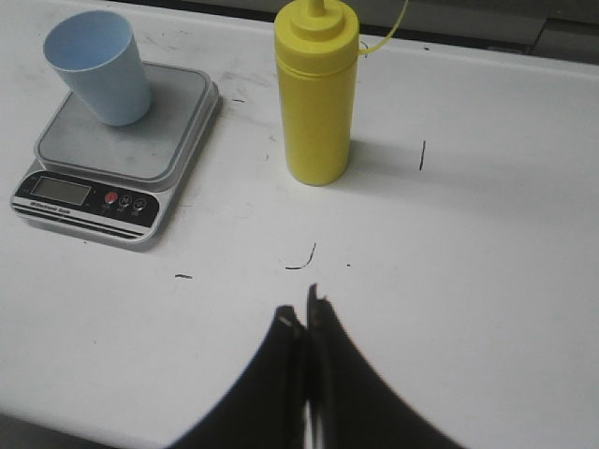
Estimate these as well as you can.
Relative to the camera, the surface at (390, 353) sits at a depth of 36.2 cm.
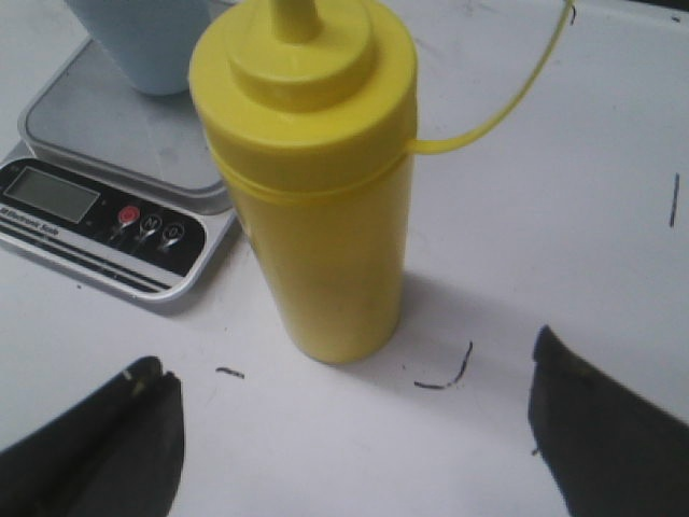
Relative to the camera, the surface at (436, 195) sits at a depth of 30.7 cm.
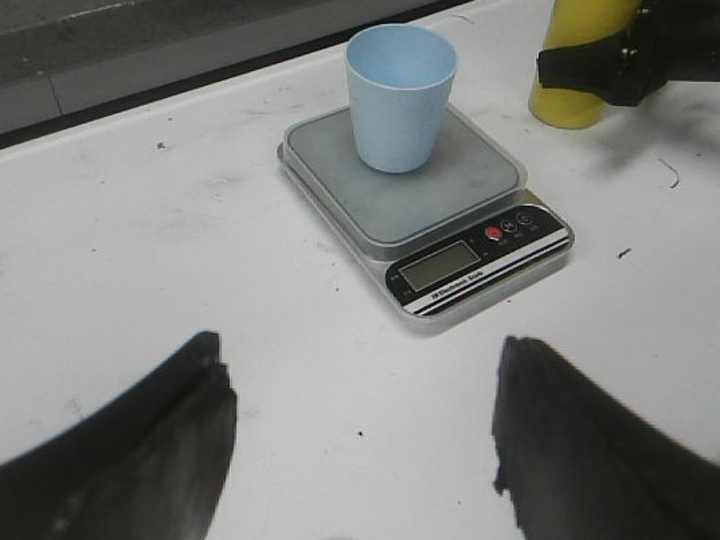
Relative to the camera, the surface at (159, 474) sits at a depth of 7.9 cm.
